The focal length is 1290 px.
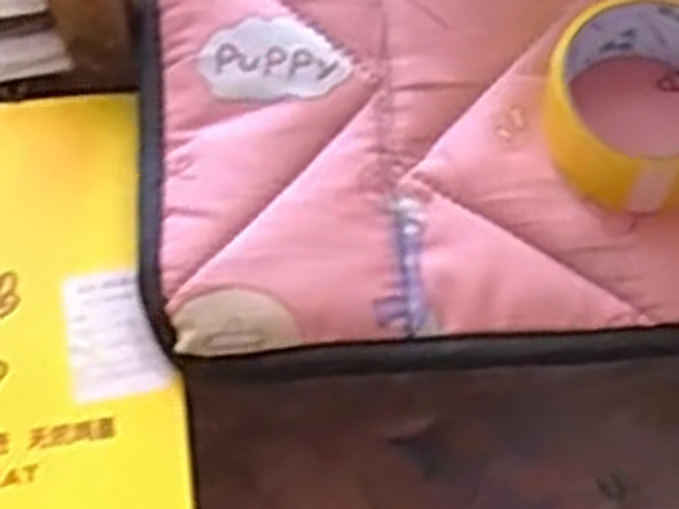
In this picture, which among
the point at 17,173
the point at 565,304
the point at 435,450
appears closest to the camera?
the point at 565,304

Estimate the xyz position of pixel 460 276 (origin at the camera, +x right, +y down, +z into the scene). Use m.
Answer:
(0.052, 0.009, 0.554)

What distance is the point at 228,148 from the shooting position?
577mm

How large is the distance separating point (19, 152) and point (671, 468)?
1.184 ft

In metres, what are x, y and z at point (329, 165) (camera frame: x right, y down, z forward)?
(-0.004, -0.040, 0.576)

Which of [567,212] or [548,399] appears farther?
[548,399]

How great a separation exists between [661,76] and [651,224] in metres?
0.079

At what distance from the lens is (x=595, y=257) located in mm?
556

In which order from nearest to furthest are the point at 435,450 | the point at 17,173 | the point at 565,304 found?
the point at 565,304 < the point at 17,173 < the point at 435,450

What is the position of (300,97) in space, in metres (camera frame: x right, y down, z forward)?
(-0.017, -0.071, 0.589)

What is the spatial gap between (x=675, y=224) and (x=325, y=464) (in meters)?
0.229

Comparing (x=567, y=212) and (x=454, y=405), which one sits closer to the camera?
(x=567, y=212)

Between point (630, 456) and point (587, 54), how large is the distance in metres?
0.218

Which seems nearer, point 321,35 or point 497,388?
point 321,35

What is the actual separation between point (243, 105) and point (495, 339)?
156 millimetres

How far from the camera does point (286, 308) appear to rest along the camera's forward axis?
0.542 meters

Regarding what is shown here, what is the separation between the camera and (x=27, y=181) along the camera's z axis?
0.599 metres

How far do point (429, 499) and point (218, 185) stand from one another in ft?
0.686

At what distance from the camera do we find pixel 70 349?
0.557 m

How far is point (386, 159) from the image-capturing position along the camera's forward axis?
58.2cm

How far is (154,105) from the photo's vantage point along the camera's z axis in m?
0.594

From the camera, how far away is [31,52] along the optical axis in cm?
63.0

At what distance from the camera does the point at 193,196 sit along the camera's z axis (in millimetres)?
568
